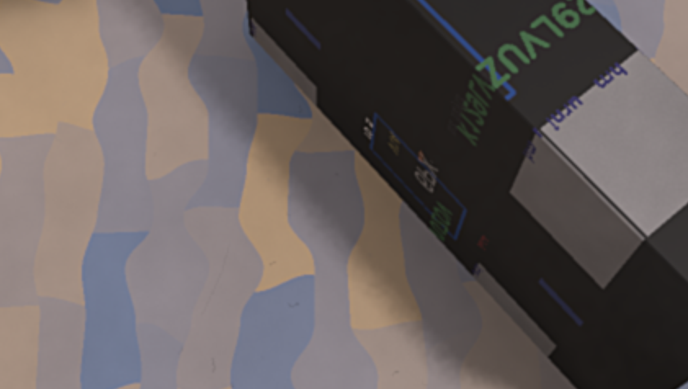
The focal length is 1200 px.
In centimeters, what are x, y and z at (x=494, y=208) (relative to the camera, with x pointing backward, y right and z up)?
(-56.1, 6.9, -0.6)

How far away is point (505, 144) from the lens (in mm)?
503

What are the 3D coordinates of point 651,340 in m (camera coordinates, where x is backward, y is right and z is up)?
(-0.513, 0.127, -0.061)

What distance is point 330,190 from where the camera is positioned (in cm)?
66.9

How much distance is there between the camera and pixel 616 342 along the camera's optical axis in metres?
0.546

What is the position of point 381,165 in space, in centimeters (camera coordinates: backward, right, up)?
(-65.8, 2.0, 1.6)

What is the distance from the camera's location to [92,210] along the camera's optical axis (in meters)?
0.661

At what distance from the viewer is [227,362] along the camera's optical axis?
2.079ft

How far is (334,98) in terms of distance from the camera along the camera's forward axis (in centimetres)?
65.0

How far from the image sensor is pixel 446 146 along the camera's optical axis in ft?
1.834

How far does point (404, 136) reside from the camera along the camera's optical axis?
23.52 inches

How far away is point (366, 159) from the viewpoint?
672 mm
